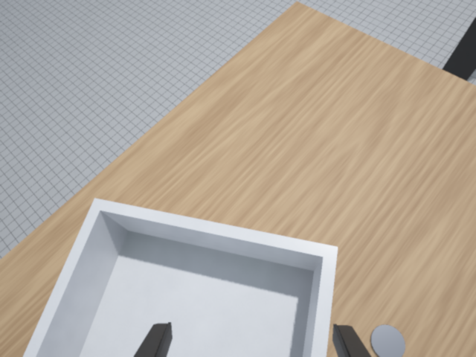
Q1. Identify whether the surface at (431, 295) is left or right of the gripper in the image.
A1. Right

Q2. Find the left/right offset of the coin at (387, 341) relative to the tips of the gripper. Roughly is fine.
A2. 9 centimeters to the right

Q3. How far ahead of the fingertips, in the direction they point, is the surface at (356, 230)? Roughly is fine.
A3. 13 centimeters

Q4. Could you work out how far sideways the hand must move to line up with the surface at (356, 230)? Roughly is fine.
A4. 8 centimeters to the right

